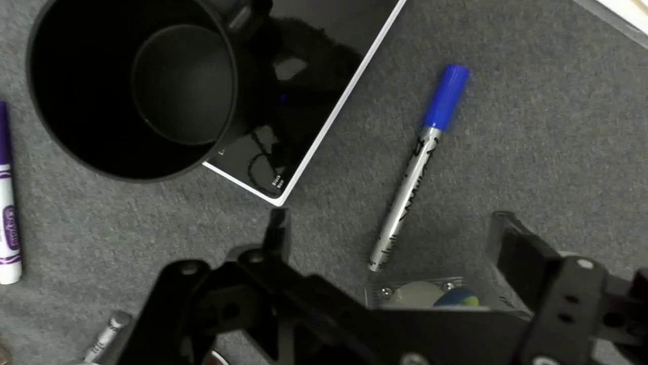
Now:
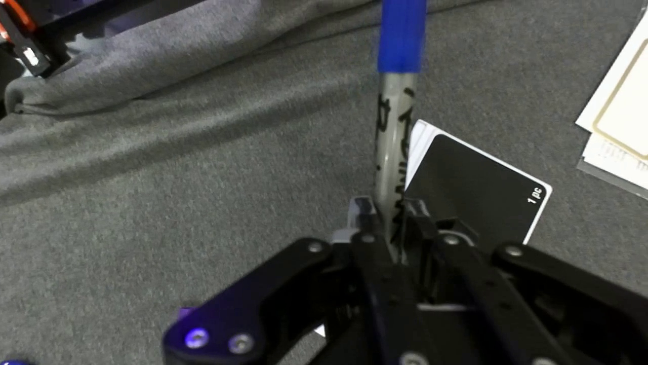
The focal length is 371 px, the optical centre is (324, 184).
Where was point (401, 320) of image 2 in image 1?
on the gripper
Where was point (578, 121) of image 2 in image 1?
out of view
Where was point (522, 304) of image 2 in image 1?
on the gripper
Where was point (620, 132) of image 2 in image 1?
out of view
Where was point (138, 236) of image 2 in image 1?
out of view
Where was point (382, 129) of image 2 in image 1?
moved
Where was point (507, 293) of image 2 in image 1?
on the gripper
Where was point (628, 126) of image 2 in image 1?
out of view
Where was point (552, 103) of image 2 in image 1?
out of view
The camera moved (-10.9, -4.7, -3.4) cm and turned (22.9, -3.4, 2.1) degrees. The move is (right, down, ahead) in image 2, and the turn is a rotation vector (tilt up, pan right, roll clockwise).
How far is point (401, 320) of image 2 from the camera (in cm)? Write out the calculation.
In image 1: it moves with the camera, so can't triangulate
Depth by eye: about 8.0 cm
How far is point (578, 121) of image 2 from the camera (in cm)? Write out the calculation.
In image 1: out of view, so can't triangulate
Depth by eye: about 32.8 cm
